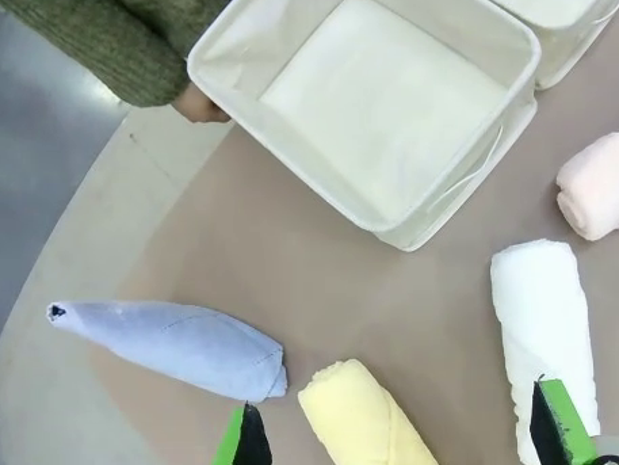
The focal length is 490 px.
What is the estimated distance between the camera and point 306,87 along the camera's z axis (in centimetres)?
56.7

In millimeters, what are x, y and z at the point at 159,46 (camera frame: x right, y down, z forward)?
(-186, -228, 557)

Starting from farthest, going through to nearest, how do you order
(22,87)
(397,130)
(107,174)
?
(22,87) > (107,174) > (397,130)

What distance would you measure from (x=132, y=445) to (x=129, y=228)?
83.1 centimetres

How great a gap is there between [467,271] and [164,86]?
1.397ft

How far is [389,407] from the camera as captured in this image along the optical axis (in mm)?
457

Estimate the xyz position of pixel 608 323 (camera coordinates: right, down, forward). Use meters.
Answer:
(0.302, 0.089, 0.427)

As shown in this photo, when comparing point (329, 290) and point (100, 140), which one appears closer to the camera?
point (329, 290)

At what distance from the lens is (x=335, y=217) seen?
0.545m

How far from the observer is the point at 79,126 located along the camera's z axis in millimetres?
1948

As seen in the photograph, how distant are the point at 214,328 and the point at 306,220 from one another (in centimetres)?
15.9

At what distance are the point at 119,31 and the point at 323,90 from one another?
0.249 m

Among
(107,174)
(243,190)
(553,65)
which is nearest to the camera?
(553,65)

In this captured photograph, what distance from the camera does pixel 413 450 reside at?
1.440 feet

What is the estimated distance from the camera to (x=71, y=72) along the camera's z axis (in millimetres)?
2021

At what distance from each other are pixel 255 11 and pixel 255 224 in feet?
0.800

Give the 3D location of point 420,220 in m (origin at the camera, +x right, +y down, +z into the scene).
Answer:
(0.099, -0.011, 0.433)

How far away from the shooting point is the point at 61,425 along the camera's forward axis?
72.96 inches

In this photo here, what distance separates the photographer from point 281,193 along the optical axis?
0.572 metres

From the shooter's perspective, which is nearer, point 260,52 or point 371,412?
point 371,412

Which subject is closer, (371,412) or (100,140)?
(371,412)

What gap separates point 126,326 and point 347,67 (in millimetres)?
373

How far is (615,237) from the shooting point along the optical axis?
1.421 feet
